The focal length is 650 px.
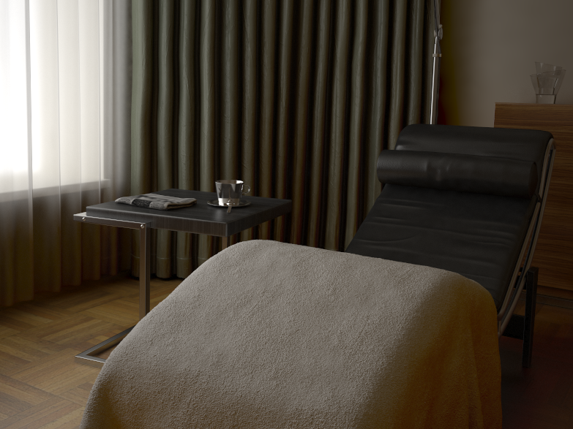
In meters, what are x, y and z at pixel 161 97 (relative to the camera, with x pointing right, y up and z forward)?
(-0.58, 0.54, 2.96)

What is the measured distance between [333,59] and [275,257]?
1.86m

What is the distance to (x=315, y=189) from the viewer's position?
10.8 ft

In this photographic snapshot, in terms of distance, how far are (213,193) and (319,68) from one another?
1.05 metres

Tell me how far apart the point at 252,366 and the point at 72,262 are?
1835 millimetres

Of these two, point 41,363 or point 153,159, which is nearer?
point 41,363

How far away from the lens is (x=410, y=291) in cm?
136

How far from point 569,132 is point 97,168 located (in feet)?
6.78

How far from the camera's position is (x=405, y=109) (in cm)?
329

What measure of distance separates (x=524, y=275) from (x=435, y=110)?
91cm

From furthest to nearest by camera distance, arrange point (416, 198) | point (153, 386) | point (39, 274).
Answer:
1. point (39, 274)
2. point (416, 198)
3. point (153, 386)

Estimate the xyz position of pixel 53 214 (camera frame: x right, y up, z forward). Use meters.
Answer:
(-0.97, 0.00, 2.72)

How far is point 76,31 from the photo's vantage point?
2.68m

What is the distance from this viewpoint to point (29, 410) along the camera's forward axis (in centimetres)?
186

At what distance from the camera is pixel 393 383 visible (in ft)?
3.84

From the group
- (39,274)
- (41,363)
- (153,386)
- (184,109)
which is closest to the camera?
(153,386)

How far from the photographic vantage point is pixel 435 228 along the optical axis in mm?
2232

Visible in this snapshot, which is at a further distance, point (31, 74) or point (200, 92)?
point (200, 92)

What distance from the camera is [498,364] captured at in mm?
1689

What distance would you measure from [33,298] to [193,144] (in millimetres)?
957

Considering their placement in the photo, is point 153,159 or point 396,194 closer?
point 396,194

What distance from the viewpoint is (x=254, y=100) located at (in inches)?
120

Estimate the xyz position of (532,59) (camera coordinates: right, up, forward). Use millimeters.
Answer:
(1240, 782, 3189)
